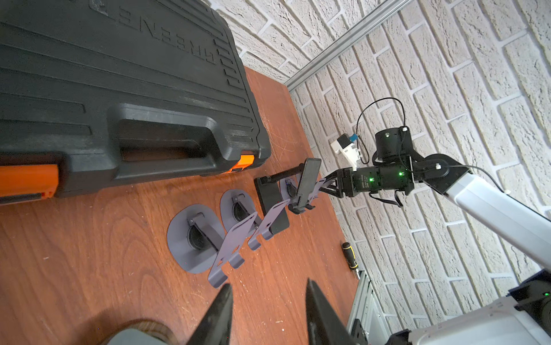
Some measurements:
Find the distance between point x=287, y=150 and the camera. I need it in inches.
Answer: 22.5 inches
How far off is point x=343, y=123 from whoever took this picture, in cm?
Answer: 69.8 centimetres
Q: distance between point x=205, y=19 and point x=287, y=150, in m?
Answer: 0.341 metres
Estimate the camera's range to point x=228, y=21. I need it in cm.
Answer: 43.1 centimetres
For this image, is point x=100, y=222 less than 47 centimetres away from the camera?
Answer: yes
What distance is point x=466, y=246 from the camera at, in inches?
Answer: 22.1 inches
